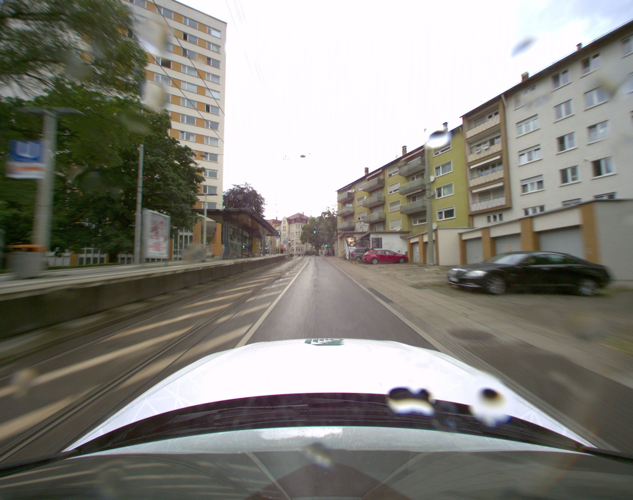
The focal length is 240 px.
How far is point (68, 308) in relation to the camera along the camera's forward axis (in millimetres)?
4916

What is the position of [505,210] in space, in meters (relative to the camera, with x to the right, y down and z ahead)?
(18.12, -3.68, 23.24)

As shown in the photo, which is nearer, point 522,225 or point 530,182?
point 522,225

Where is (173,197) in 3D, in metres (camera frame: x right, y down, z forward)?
(-14.28, -4.87, 22.98)

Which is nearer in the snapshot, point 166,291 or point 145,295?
point 145,295

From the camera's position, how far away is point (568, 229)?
11.7 m

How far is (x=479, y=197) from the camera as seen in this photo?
84.9ft

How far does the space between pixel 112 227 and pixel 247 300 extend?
20796 millimetres

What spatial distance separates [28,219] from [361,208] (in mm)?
38940

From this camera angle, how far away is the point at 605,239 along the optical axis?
1012cm

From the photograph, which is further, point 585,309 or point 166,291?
point 166,291

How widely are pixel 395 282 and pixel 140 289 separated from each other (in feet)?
30.3

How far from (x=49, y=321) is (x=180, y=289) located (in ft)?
12.6

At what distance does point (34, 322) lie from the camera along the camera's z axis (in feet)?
14.1

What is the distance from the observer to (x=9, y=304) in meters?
3.98

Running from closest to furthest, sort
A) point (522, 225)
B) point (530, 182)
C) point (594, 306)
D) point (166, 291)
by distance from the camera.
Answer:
point (594, 306)
point (166, 291)
point (522, 225)
point (530, 182)

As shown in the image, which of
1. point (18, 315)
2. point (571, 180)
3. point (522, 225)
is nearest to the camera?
point (18, 315)

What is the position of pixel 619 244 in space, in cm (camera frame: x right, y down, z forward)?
(1273, -15, 1011)

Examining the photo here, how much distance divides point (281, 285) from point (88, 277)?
6083 millimetres

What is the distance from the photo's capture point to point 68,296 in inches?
195

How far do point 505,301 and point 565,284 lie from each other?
3.14 metres

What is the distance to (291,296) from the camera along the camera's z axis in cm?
767

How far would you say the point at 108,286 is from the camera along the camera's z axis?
19.2 ft
